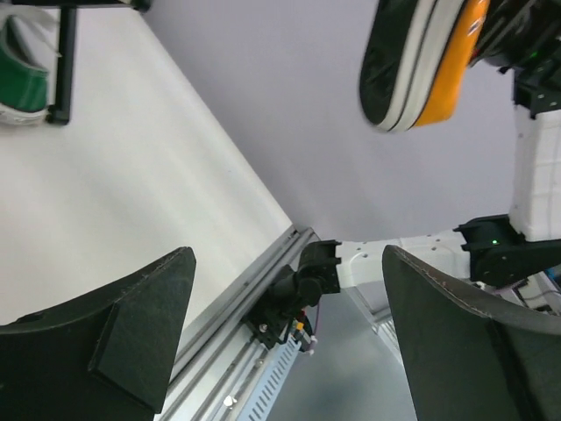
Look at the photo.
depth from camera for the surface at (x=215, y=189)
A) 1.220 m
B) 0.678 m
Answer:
B
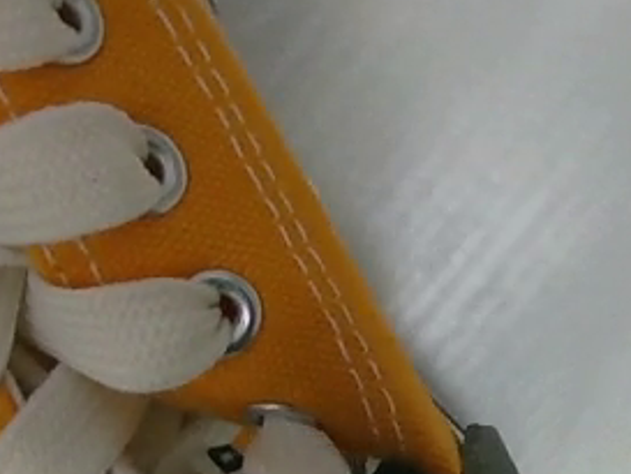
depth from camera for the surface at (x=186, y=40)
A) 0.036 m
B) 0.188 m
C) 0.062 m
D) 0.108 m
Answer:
D
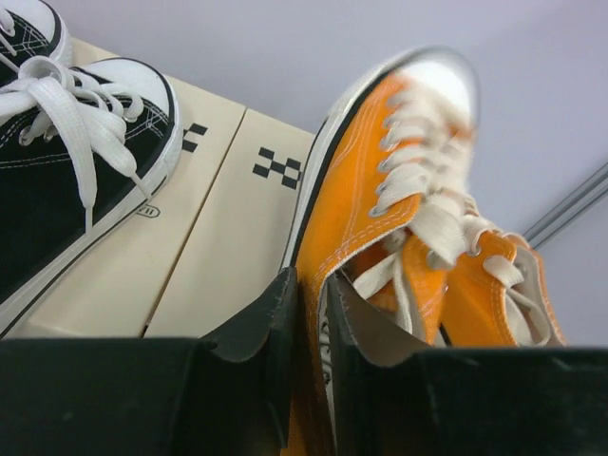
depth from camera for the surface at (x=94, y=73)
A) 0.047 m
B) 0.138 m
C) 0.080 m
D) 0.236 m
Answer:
D
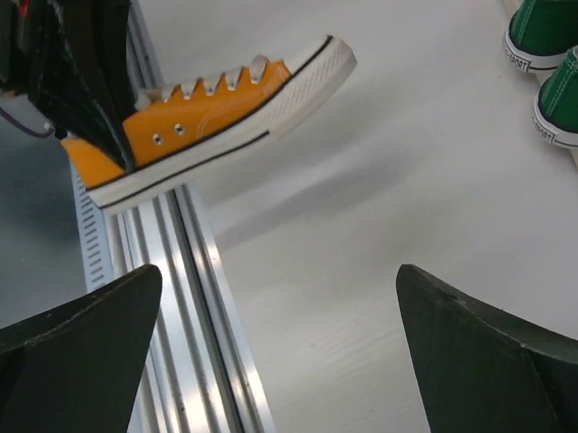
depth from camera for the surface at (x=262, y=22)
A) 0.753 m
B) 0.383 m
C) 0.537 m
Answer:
C
